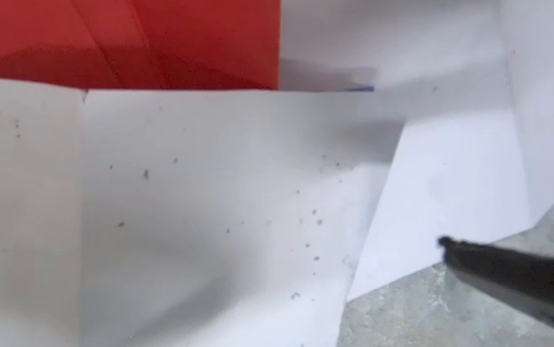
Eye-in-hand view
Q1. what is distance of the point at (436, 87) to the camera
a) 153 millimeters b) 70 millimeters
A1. a) 153 millimeters

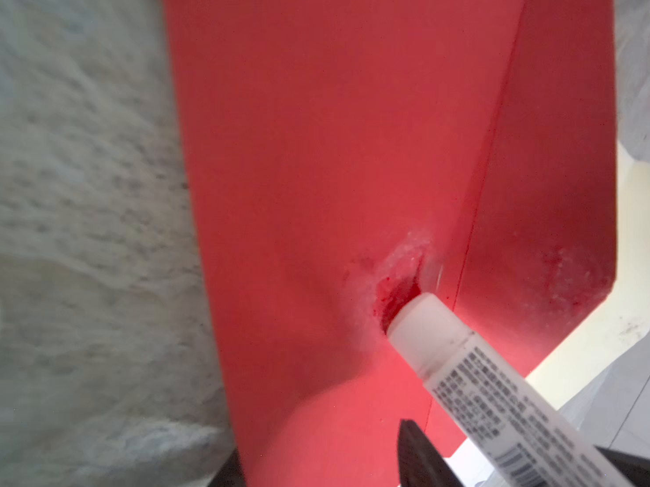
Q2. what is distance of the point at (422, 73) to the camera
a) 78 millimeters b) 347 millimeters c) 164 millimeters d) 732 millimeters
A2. a) 78 millimeters

